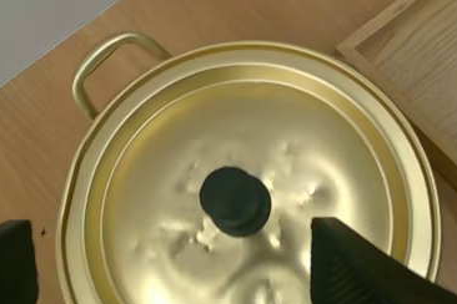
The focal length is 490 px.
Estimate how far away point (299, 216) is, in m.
0.209
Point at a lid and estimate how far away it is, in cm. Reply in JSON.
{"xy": [262, 141], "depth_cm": 22.7}
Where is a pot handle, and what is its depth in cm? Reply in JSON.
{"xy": [108, 47], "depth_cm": 24.4}
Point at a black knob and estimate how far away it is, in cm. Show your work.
Location: (235, 197)
Edge pixels: (219, 228), (250, 175)
Size in the image = sqrt((250 - 219)^2 + (228 - 175)^2) = 61 px
Physical size: about 2.5 cm
Depth = focal length * physical size / size in the image = 490 * 2.5 / 61 = 20.1 cm
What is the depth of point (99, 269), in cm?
21.9
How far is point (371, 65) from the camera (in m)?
0.285
